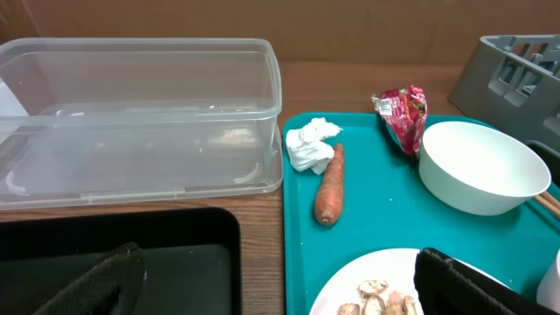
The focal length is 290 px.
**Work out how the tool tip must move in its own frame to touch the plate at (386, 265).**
Right by 88 millimetres, down by 111 millimetres and forward by 101 millimetres.

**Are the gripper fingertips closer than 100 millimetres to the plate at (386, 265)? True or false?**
False.

